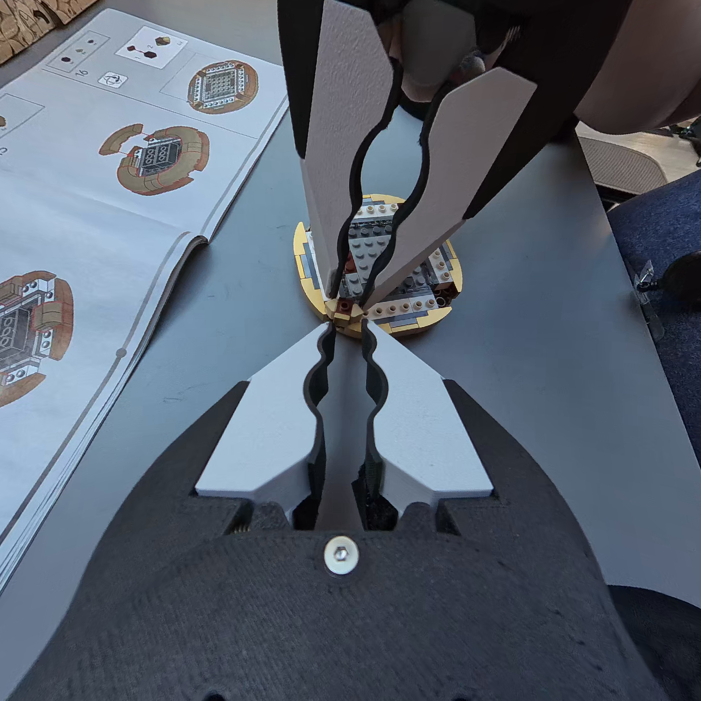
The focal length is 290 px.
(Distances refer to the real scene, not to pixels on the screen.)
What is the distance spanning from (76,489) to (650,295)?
0.36 m

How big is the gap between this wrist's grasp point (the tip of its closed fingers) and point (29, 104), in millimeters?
272

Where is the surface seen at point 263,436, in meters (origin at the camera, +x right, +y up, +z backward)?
(-0.023, -0.022, -0.076)

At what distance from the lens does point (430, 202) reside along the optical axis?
0.11m

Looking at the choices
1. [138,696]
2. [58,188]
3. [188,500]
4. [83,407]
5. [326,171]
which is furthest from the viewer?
[58,188]

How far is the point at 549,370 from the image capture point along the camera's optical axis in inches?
7.31

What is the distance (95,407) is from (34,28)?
1.002 feet

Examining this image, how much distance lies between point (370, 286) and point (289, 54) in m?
0.08

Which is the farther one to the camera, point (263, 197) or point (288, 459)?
point (263, 197)

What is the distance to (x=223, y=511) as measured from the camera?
6.0 cm

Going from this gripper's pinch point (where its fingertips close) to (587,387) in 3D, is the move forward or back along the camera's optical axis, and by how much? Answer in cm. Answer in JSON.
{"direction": "forward", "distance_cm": 3.2}

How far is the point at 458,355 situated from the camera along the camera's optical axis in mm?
180

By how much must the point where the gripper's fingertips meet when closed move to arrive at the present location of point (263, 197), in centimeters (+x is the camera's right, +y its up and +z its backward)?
(-5.9, 9.1, -5.1)

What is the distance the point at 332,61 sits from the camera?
90 millimetres

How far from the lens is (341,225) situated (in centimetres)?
12.2

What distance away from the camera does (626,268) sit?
0.756 feet

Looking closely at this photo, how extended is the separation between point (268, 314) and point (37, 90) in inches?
9.40

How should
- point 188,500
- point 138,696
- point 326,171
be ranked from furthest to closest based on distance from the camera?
1. point 326,171
2. point 188,500
3. point 138,696

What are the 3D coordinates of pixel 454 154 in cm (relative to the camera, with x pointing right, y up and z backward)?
(3.5, 6.7, -10.0)

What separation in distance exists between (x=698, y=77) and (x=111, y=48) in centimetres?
45.2

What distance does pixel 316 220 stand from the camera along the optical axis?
12.4cm

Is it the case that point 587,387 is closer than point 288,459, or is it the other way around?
point 288,459

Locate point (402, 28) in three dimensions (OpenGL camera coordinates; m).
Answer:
(0.018, 0.108, -0.099)

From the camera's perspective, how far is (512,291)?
0.673 ft

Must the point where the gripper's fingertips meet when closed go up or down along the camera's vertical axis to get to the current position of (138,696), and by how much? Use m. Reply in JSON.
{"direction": "down", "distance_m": 0.058}

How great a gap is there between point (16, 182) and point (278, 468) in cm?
23.5

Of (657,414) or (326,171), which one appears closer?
(326,171)
